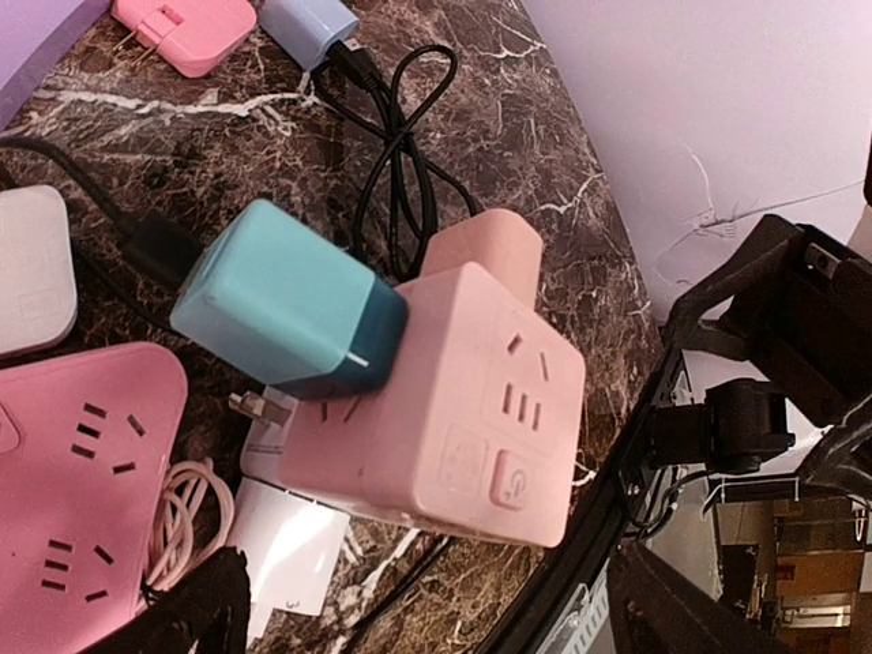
Suppose each object is pasted where the other one was. Is the white plug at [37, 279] now to the left or right of the pink square adapter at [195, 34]?
right
Should a stitched panorama frame go on the left or right edge to reveal more space on the white plug's side of the gripper?
left
Which of the white plug or the pink square adapter could the wrist camera touch with a longer straight move?
the pink square adapter
If the photo is trimmed a little at a time from the bottom, which of the pink square adapter or the white plug gets cut off first?
the white plug
As the wrist camera sees it, which direction, right or left, brings the gripper toward contact with the pink square adapter?
left
If a gradient fades the image to black at its top edge, which of the pink square adapter or the white plug would be dimmed more?
the pink square adapter
